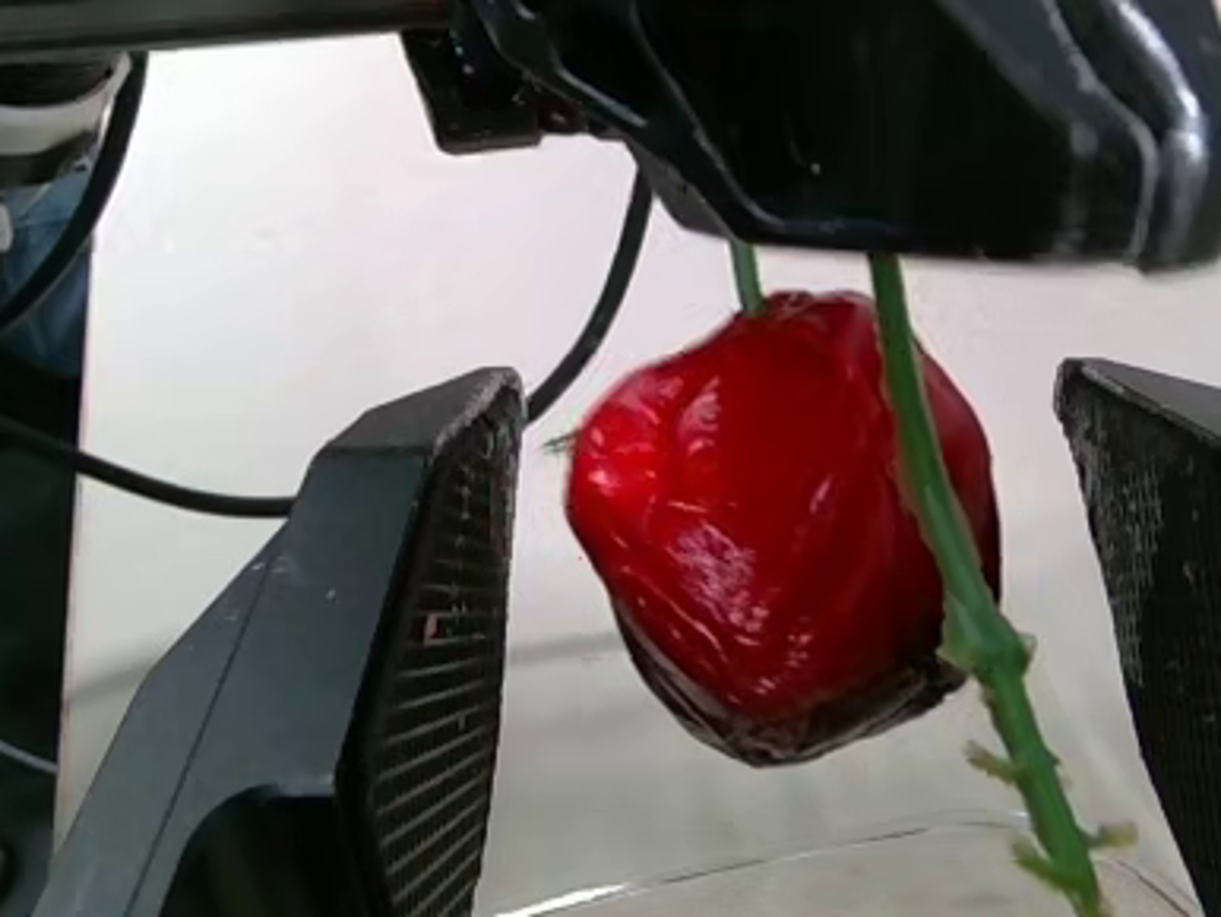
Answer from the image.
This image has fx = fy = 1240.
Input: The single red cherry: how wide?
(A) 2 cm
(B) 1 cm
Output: A
